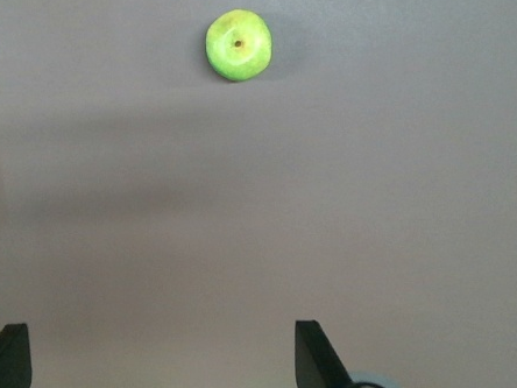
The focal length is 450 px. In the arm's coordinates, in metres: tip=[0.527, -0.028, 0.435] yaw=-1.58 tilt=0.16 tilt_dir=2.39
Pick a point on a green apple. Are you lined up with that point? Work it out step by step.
Green apple: pixel (238, 39)
Where the gripper would land: (216, 133)
Error right in the image ≈ 0.027 m
Error up in the image ≈ 0.116 m
Image right, in the arm's axes = (cos(yaw), sin(yaw)) = (cos(-1.58), sin(-1.58)) = (-0.009, -1.000)
Image up, in the arm's axes = (-sin(yaw), cos(yaw)) = (1.000, -0.009)
Move = error right × image right + error up × image up = 0.027 × (-0.009, -1.000) + 0.116 × (1.000, -0.009) = (0.116, -0.028) m
Goal = tip + move = (0.527, -0.028) + (0.116, -0.028) = (0.643, -0.056) m
Distance to move = √(0.116² + (-0.028)²) = 0.119 m
Lined up (within 0.02 m)? 0.119 ≥ 0.02, so no
